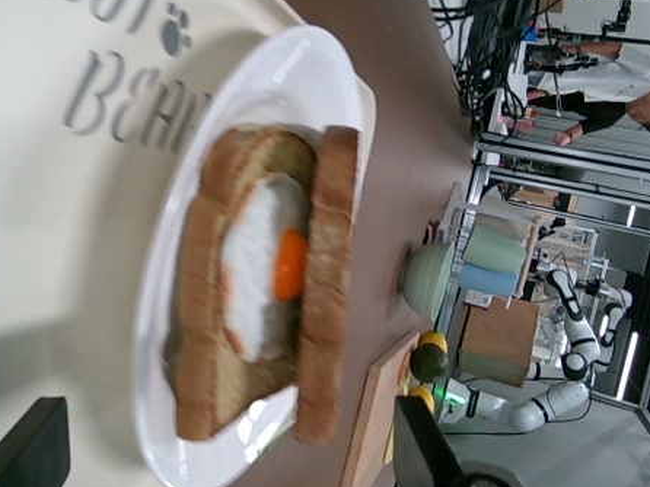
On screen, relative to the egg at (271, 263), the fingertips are lower.
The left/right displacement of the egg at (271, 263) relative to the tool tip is 1.2cm right.
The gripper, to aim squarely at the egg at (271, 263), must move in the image up.
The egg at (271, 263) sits 25.6cm from the camera.
